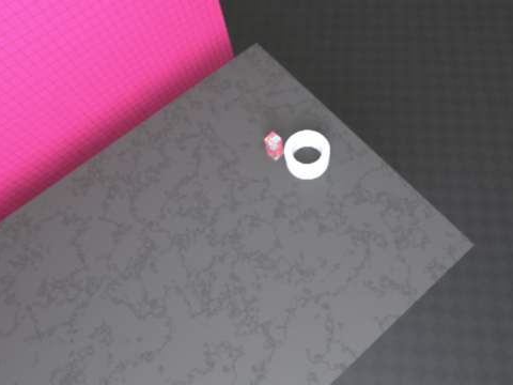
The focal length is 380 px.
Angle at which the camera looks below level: 67 degrees
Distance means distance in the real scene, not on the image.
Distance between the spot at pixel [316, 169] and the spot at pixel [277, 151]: 10.8 centimetres
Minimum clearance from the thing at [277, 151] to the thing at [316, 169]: 1.0 centimetres
